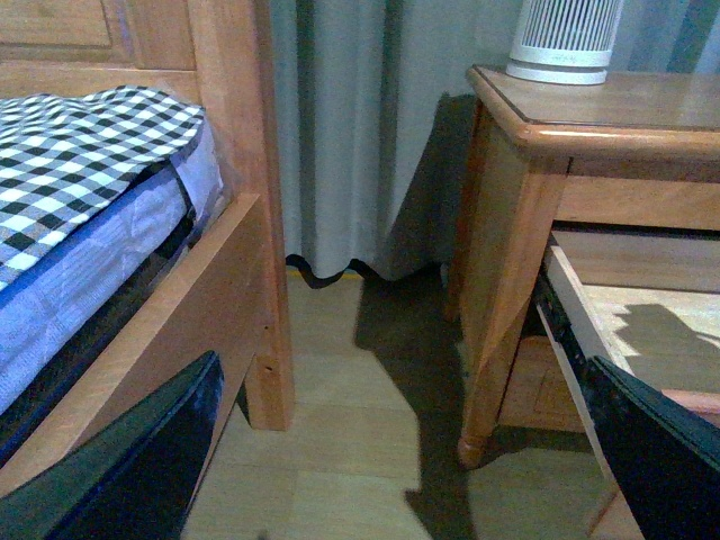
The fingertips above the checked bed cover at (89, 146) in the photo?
No
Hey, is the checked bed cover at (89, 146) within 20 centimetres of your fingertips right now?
No
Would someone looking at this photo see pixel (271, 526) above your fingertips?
No
